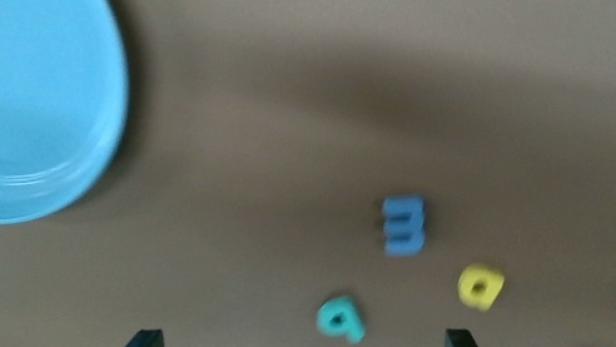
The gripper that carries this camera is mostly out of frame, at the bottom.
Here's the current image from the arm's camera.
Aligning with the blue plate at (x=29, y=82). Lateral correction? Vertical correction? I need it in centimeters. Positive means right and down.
[-17, -10]
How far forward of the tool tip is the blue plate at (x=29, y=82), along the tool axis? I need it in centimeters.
12
